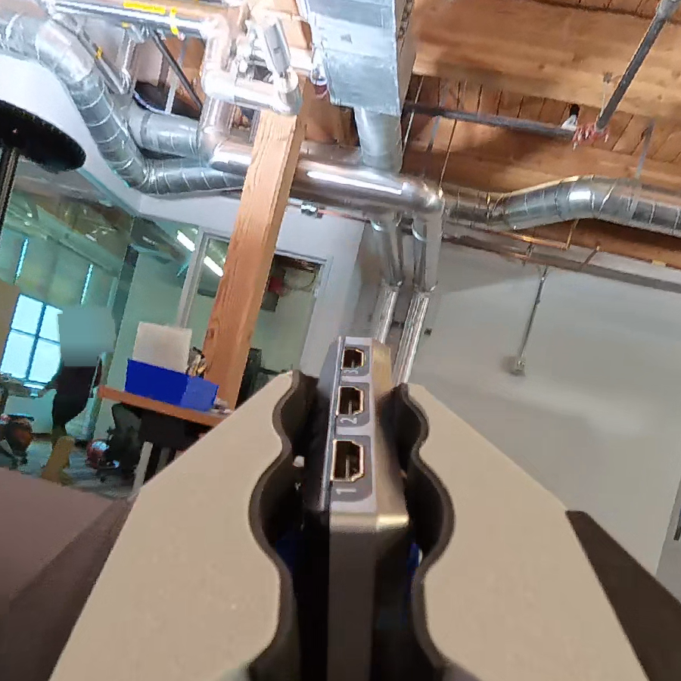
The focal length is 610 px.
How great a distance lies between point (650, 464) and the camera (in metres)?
4.467

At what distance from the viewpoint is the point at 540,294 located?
190.06 inches

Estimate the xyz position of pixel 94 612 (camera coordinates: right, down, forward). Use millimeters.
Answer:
(-31, 35, 71)

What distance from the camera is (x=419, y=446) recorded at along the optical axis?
0.105 meters

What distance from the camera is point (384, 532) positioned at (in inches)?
3.67

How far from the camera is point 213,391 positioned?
2.095 meters

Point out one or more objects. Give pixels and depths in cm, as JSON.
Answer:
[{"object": "switch", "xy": [359, 511], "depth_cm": 9.4}]

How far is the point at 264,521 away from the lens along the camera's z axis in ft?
0.301

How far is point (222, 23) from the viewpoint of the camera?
3017 millimetres

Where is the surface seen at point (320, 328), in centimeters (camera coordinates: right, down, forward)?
(-13.6, -1.2, 434.9)

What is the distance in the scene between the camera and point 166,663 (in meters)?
0.064
